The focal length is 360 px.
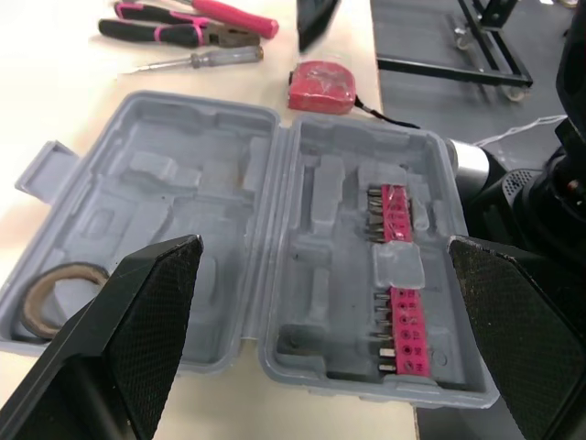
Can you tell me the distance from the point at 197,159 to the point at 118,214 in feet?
0.22

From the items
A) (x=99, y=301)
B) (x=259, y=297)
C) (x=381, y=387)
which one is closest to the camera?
(x=99, y=301)

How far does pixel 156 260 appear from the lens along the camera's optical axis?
7.4cm

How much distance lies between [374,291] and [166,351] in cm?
15.3

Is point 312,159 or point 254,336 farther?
point 312,159

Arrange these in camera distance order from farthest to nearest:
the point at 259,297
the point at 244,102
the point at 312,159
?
the point at 244,102 → the point at 312,159 → the point at 259,297

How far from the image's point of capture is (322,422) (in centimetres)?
17.0

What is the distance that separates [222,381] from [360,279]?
0.09 metres

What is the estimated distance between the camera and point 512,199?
0.30 metres

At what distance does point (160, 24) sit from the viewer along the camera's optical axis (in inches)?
14.25

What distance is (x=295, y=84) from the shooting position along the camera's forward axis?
31.3 cm

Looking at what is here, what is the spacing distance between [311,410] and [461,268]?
115 millimetres

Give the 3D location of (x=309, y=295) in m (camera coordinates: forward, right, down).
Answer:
(0.201, 0.008, 0.042)

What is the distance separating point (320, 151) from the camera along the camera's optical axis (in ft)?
0.89

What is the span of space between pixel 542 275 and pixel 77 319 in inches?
3.37

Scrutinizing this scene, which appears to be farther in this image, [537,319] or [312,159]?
[312,159]

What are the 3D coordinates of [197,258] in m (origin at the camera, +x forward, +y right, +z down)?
(0.096, -0.026, 0.010)

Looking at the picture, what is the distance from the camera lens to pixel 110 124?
24.8cm

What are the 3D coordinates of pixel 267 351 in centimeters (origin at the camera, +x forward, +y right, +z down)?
(16.9, -1.2, 6.1)

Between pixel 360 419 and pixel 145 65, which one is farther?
pixel 145 65

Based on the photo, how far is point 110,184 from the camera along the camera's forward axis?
0.771ft

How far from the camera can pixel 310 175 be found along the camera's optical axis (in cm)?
25.2

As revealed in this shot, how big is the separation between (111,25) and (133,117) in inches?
5.31
